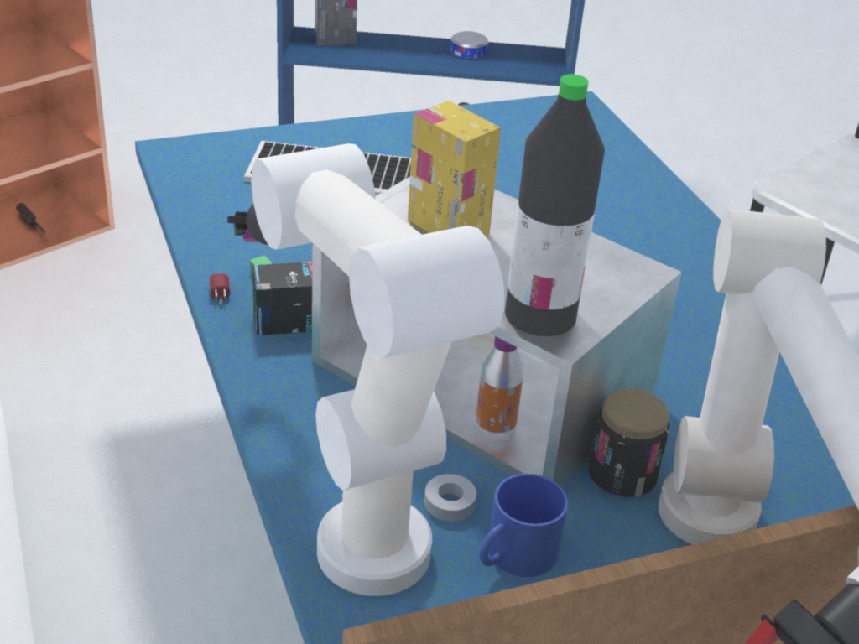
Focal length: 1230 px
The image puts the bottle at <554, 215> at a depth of 1.36 metres.
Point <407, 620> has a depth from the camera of 1.13 metres.
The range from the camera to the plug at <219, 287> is 1.83 metres.
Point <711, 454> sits 1.44 metres from the camera.
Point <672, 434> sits 1.66 metres from the camera.
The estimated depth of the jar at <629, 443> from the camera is 1.50 metres.
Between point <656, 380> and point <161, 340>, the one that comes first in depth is point <656, 380>.
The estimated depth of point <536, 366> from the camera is 1.74 metres.
